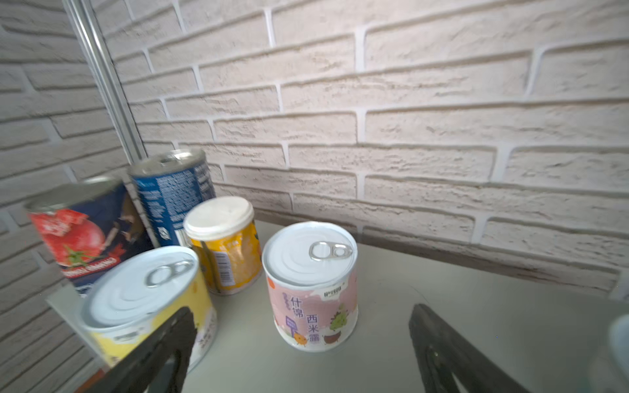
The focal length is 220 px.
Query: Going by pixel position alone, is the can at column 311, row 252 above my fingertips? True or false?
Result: True.
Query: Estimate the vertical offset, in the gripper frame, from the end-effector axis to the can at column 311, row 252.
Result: Down by 0.031 m.
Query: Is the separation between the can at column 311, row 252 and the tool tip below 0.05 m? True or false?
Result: False.
